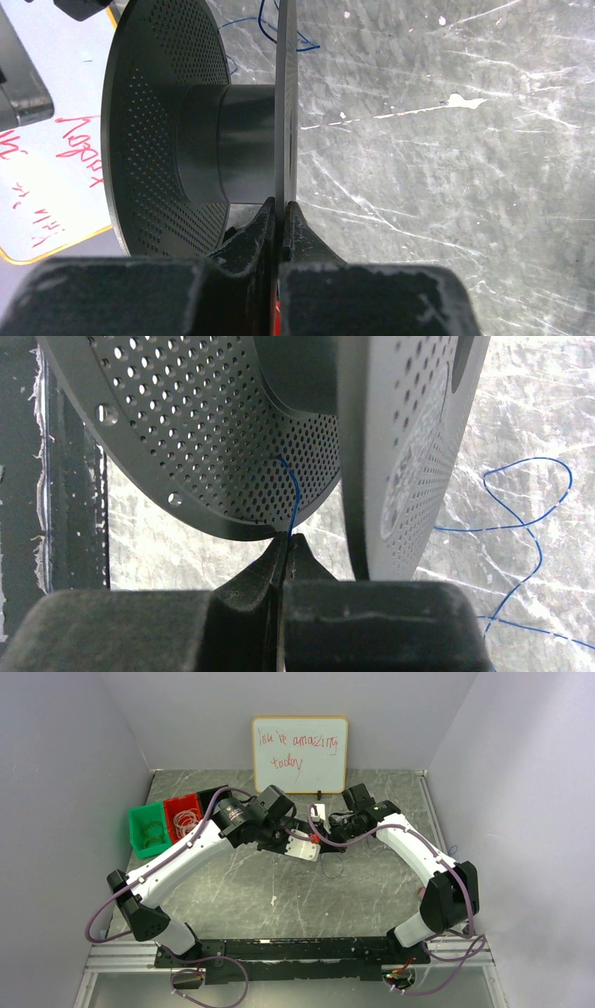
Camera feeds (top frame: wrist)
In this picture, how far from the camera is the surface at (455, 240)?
About 38.6 cm
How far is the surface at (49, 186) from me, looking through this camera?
About 44.4 cm
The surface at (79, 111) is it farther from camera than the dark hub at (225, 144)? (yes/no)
Yes
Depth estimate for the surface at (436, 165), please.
About 35.4 cm
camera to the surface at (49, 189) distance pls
About 44.5 cm
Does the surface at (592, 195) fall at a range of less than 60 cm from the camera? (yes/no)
Yes
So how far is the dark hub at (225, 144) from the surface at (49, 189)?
About 43.4 cm
